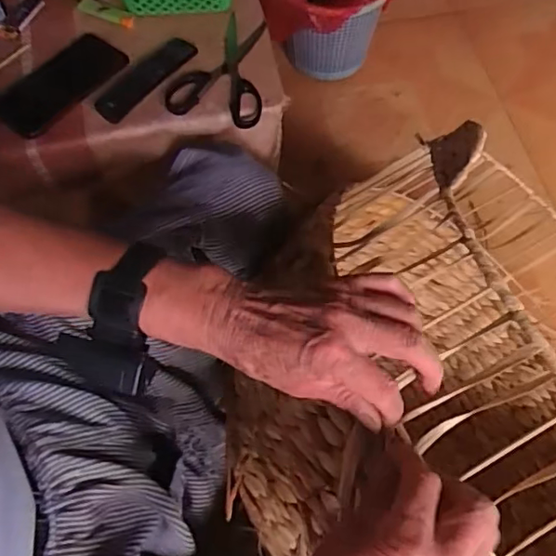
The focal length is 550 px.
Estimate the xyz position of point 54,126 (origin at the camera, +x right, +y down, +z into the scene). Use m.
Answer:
(-0.257, -0.175, 0.645)

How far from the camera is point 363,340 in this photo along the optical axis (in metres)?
0.36

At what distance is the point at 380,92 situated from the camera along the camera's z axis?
1221 millimetres

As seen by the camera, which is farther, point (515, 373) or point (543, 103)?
point (543, 103)

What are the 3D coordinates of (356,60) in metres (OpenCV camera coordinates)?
(0.169, -0.466, 1.163)

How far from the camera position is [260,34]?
0.71 meters

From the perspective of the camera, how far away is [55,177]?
680 mm

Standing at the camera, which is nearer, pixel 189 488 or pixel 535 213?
pixel 189 488

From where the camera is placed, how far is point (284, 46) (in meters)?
1.29

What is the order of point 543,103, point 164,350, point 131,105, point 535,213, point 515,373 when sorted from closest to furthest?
point 164,350 → point 131,105 → point 535,213 → point 515,373 → point 543,103

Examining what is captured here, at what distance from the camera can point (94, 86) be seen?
2.221 ft

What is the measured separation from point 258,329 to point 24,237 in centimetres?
17.3

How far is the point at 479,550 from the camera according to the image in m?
0.33

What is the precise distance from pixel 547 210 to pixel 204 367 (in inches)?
19.71

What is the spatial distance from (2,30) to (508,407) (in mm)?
883

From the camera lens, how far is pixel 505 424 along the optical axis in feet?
2.74

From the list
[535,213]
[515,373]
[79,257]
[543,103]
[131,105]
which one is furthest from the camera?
[543,103]

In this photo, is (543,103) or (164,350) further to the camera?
(543,103)

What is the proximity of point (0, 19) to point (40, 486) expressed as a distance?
59.3cm

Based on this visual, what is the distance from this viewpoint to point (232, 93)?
0.68 metres

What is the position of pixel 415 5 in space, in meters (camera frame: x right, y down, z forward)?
(0.326, -0.648, 1.277)

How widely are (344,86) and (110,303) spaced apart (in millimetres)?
990

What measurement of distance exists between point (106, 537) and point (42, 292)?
196mm
